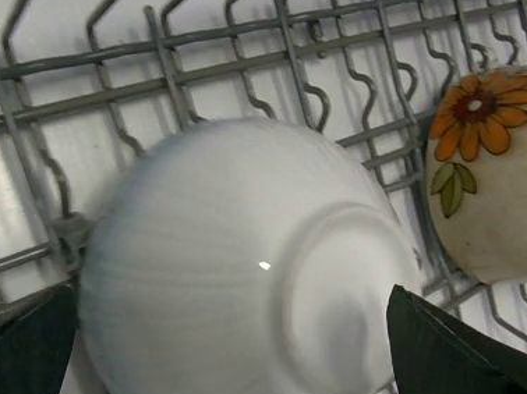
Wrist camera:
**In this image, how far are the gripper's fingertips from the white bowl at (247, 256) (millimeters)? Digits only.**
19

